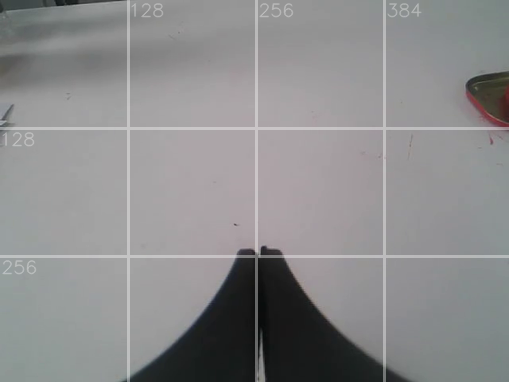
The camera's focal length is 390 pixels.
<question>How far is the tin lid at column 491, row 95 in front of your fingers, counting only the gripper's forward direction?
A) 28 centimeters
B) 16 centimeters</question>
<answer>A</answer>
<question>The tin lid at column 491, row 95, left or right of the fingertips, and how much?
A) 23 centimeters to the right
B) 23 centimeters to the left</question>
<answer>A</answer>
